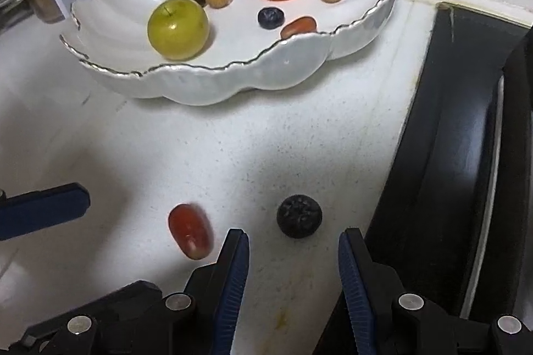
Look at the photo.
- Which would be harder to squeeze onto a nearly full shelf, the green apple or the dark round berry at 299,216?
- the green apple
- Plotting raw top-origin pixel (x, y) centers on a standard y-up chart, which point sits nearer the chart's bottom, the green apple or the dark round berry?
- the green apple
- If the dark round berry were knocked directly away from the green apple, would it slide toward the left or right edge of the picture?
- right
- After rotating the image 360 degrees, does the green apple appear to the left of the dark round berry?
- yes
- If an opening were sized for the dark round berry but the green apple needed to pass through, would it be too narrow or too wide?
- too narrow
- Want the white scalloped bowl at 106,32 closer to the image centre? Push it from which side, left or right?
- left
